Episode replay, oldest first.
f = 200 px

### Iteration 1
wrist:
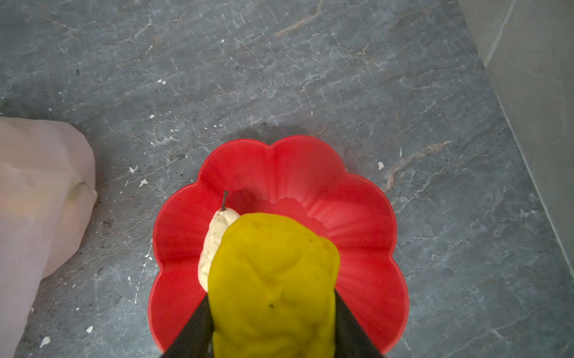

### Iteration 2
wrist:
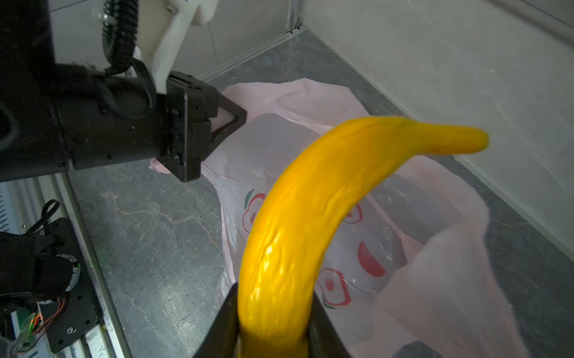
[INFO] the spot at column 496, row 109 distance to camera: 15.0 inches.
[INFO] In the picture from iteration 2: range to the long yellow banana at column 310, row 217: 2.7 inches.
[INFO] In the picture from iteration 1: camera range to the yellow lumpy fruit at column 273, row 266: 3.1 inches.
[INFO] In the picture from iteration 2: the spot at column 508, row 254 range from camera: 14.9 inches.
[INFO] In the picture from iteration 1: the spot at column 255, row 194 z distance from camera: 10.1 inches.
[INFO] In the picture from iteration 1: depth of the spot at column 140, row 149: 11.0 inches.
